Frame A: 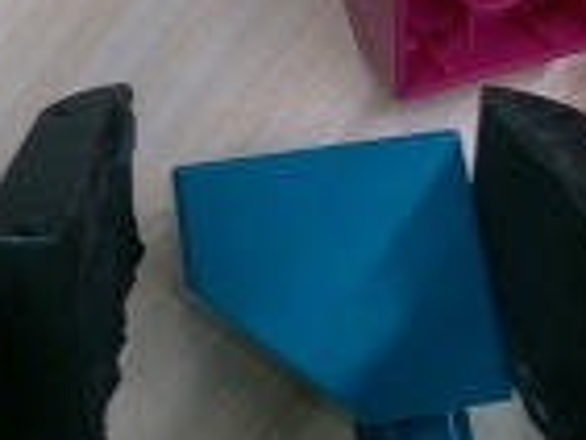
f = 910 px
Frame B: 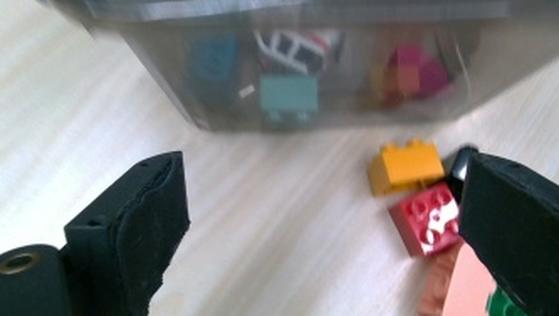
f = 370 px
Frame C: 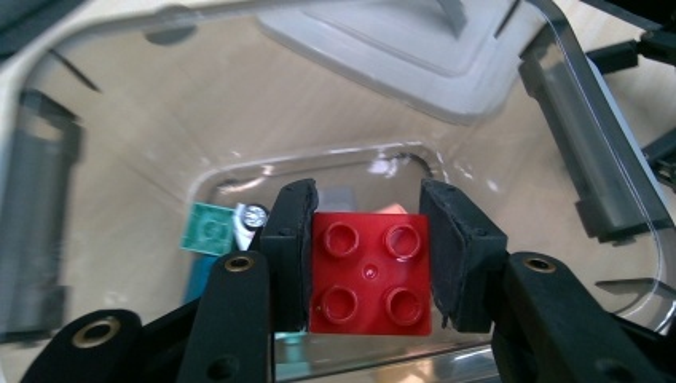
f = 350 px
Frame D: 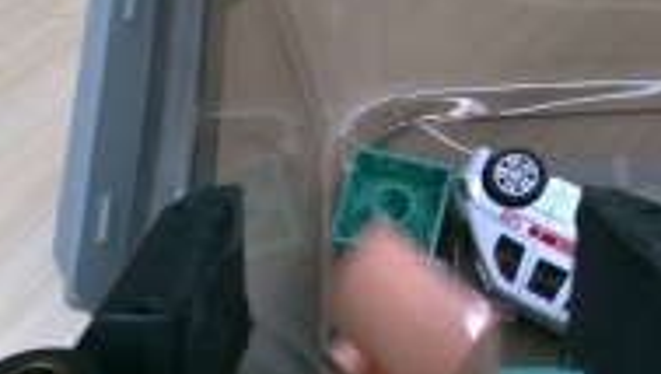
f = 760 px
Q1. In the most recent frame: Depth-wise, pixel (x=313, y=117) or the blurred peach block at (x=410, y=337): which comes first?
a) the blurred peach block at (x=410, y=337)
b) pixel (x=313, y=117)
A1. a

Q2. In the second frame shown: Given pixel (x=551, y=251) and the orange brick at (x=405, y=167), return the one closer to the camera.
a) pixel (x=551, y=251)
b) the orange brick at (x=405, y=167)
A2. a

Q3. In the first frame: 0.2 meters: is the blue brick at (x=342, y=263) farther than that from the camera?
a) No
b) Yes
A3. a

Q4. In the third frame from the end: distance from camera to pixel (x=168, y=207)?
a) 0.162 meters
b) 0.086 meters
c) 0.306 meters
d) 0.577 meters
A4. b

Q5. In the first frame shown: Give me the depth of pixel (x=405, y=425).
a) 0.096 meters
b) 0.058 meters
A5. a

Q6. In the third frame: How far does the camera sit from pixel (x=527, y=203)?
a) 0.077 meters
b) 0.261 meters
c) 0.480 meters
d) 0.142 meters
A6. b

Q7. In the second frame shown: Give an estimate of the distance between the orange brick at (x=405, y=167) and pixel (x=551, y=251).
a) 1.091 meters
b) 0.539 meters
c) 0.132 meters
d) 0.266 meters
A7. c

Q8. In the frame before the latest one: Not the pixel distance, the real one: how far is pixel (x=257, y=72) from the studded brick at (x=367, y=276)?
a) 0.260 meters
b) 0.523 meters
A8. a

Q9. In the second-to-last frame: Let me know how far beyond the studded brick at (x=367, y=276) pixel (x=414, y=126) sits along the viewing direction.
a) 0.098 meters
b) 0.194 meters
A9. b

